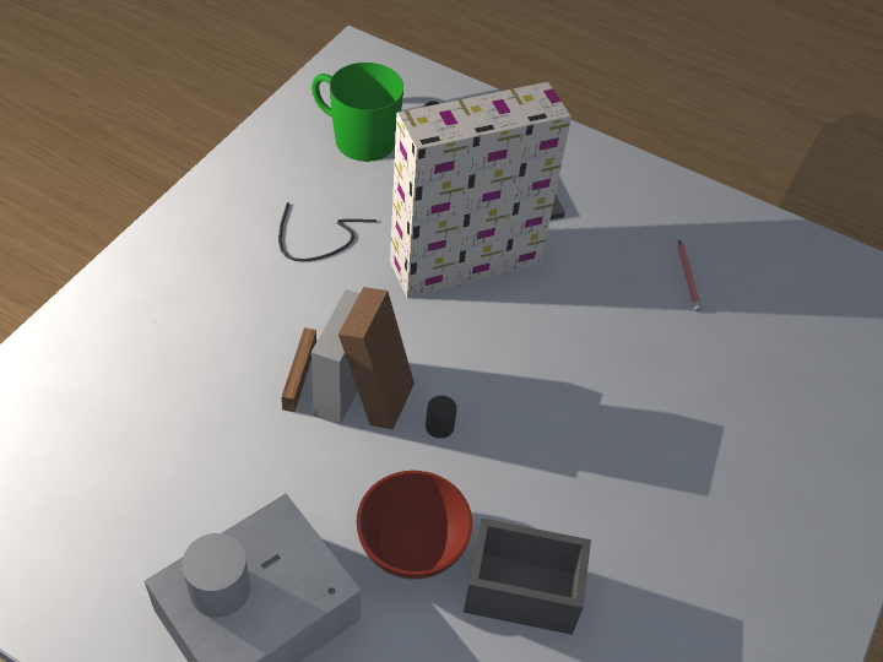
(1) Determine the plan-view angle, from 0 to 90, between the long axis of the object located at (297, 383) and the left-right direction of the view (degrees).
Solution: 80
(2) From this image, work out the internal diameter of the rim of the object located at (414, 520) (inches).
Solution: 4.1
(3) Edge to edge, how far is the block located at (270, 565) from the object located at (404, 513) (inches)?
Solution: 1.2
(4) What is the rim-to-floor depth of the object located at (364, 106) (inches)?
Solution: 3.2
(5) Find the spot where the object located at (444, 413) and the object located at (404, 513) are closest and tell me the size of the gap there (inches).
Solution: 2.7
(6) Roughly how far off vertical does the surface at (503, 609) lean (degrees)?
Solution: 0
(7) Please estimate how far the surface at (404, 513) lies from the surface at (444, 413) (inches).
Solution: 4.4
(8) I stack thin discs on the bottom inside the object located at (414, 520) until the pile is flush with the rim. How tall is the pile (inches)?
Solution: 1.6
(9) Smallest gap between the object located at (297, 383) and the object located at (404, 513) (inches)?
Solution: 5.5
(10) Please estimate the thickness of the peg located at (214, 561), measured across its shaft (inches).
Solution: 2.1
